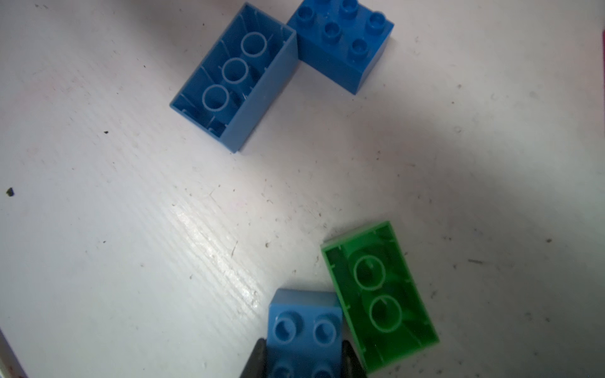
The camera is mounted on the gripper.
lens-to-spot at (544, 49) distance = 5 inches.
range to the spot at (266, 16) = 4 inches.
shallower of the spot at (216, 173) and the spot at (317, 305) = The spot at (317, 305).
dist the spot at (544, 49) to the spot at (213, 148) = 8 inches.
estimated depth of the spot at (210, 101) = 4 inches.
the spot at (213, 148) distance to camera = 5 inches.
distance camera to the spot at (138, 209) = 5 inches.
